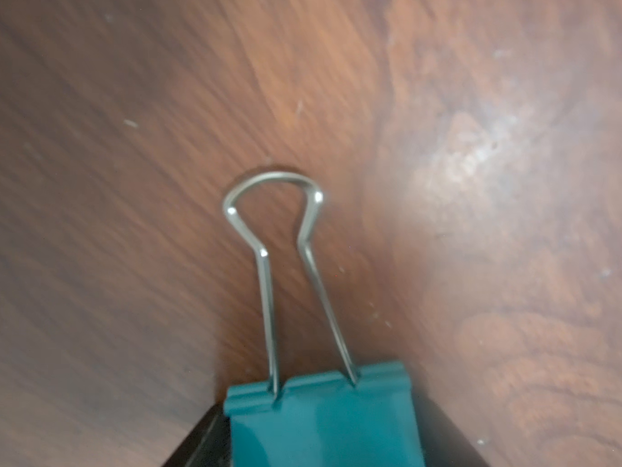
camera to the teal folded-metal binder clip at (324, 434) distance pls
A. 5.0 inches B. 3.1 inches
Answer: B. 3.1 inches
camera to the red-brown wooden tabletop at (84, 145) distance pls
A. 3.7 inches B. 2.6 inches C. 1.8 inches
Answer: B. 2.6 inches
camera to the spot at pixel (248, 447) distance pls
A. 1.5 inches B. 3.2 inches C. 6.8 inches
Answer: B. 3.2 inches
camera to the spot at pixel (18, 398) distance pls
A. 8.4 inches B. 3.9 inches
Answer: B. 3.9 inches
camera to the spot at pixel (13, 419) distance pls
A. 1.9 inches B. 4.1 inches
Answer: B. 4.1 inches
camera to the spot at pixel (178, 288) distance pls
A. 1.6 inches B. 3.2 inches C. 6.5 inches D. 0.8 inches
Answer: B. 3.2 inches
